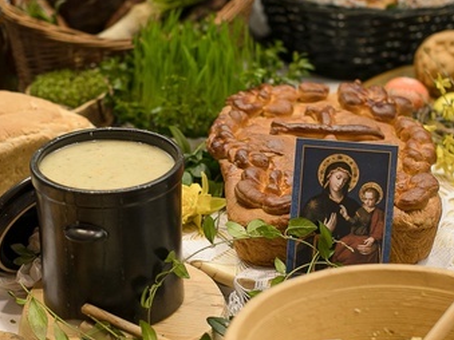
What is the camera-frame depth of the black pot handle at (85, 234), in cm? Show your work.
Edges: (64, 233), (107, 233)
Actual size across the line of sight ~ 6.4 cm
Size in pixels = 107 - 64 = 43 px
Focal length ~ 880 px
Distance from the camera = focal length * actual size / size in pixels = 880 * 6.4 / 43 = 131.0 cm
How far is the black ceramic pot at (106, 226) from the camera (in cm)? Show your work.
Edges: (128, 128), (130, 321)
Actual size across the line of sight ~ 29.6 cm
Size in pixels = sqrt((130 - 128)**2 + (321 - 128)**2) = 193 px
Distance from the camera = focal length * actual size / size in pixels = 880 * 29.6 / 193 = 135.0 cm
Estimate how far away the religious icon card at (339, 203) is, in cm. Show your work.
Edges: (341, 141), (341, 265)
Actual size across the line of sight ~ 20.6 cm
Size in pixels = 265 - 141 = 124 px
Distance from the camera = focal length * actual size / size in pixels = 880 * 20.6 / 124 = 146.2 cm
